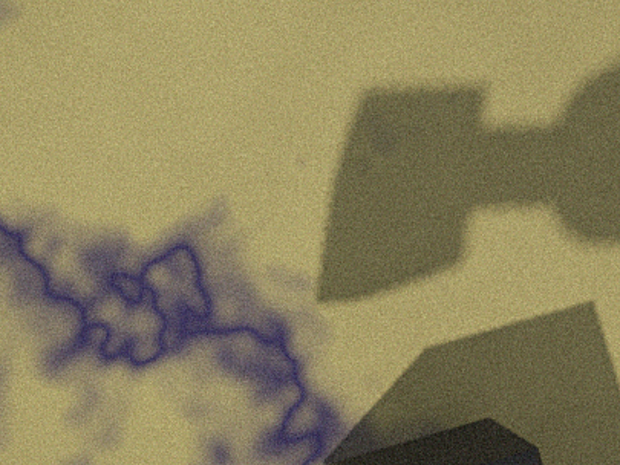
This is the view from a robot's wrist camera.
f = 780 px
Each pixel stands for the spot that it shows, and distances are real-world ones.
The point at [219, 383] and the point at [287, 195]: distance?
=> 4.1 cm
what depth is the point at [238, 363] at
=> 15.9 cm
Where along the depth axis is the point at [219, 383], counting from the camera?
=> 15.8 cm
Length of the straight line joining the point at [490, 393] and the point at [302, 398]?
=> 3.8 cm
